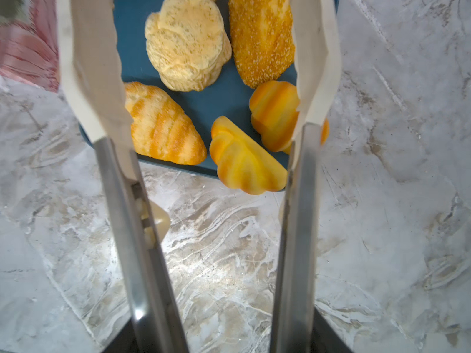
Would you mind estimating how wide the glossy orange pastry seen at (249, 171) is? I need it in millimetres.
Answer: 49 mm
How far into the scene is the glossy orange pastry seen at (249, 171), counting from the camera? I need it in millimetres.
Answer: 177 mm
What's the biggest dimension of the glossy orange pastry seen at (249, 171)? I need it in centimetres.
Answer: 7.4 cm
